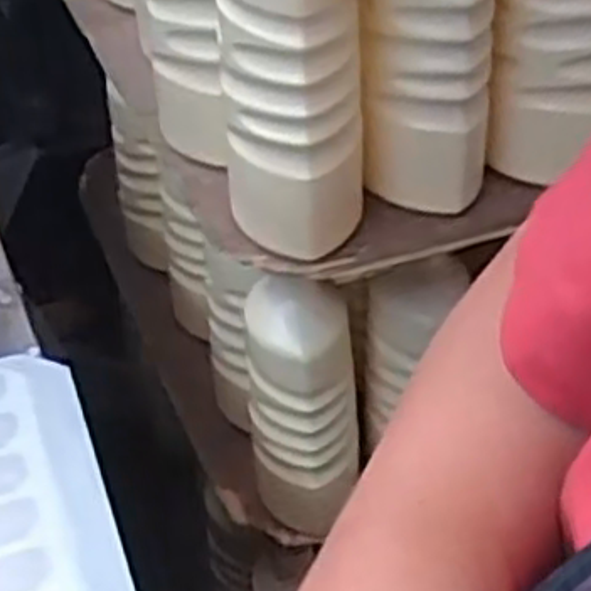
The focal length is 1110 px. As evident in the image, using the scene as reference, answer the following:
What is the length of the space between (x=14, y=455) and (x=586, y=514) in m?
0.31

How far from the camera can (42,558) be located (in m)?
0.47

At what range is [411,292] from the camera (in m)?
0.72

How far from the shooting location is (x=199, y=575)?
4.071 ft

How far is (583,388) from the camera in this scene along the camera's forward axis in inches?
12.23

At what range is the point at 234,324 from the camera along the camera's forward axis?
2.761ft

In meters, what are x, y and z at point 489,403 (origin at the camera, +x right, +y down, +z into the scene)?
(0.058, 0.032, 0.328)

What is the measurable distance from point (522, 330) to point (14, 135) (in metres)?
1.27

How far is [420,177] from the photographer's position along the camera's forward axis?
2.095 feet

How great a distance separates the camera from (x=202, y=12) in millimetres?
639

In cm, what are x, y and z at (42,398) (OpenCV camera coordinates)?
(-12.7, 5.2, 56.1)

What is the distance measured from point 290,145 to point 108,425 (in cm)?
65.7

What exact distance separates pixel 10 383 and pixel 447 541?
0.34m

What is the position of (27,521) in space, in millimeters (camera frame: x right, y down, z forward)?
(-118, 100, 488)

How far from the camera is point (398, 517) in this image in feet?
0.93

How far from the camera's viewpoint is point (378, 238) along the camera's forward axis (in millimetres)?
633
